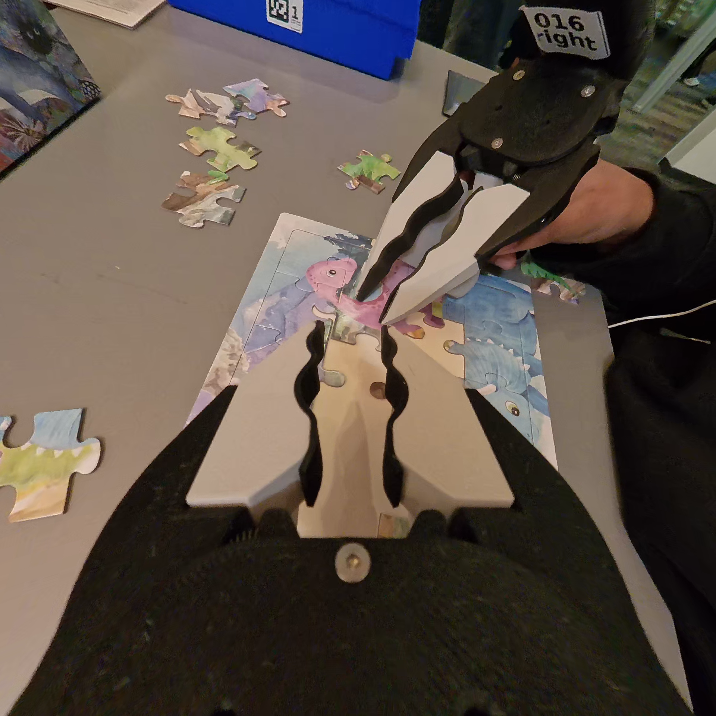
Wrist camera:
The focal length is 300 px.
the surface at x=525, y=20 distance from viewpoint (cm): 87.4
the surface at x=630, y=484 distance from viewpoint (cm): 18.5
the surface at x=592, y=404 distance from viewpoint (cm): 21.6
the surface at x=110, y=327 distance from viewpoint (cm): 16.8
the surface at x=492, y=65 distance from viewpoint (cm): 88.2
